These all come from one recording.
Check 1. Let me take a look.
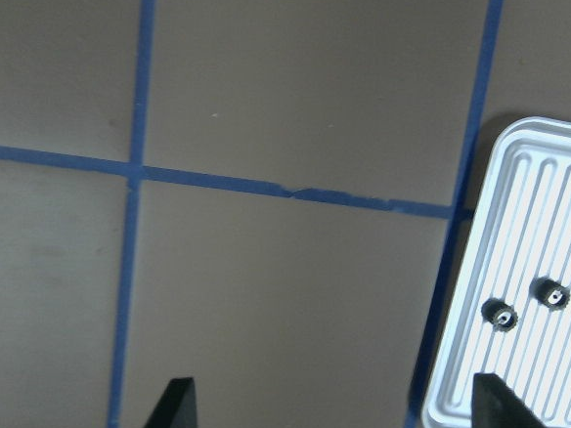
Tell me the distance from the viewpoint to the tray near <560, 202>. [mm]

Its depth is about 330 millimeters.

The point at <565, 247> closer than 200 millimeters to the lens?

nope

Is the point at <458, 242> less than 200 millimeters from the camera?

nope

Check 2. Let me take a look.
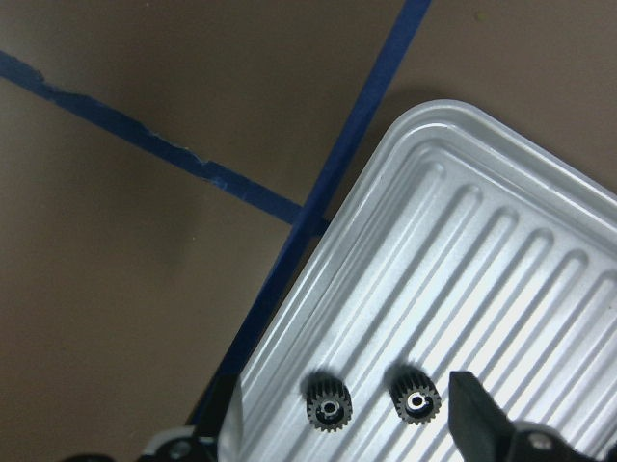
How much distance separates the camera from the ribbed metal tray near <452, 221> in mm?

206 millimeters or so.

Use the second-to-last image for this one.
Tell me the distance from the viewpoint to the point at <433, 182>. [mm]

Depth: 330 millimeters.

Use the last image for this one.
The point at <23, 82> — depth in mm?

Depth: 194 millimeters.

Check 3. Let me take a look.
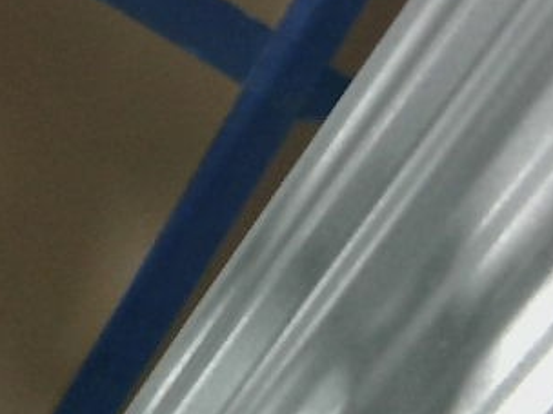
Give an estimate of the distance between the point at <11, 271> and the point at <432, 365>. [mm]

That's roughly 75 millimeters.

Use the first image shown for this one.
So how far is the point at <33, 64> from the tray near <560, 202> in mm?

I'd say 386 millimeters.

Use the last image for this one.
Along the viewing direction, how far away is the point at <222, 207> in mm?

I'd say 143 millimeters.

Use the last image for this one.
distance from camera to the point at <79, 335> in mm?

148 millimeters from the camera.

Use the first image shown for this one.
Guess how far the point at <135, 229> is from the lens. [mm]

The camera is 335 millimeters from the point at <135, 229>.

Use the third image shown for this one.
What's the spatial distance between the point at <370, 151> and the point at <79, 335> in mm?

About 60 millimeters apart.

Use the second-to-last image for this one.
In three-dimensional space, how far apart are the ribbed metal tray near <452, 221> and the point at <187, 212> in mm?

I'd say 122 millimeters.

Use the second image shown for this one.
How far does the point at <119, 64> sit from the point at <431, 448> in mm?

Looks like 235 millimeters.

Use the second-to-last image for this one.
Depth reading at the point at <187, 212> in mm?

Depth: 205 millimeters.

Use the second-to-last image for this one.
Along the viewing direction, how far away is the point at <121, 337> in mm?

Depth: 215 millimeters.

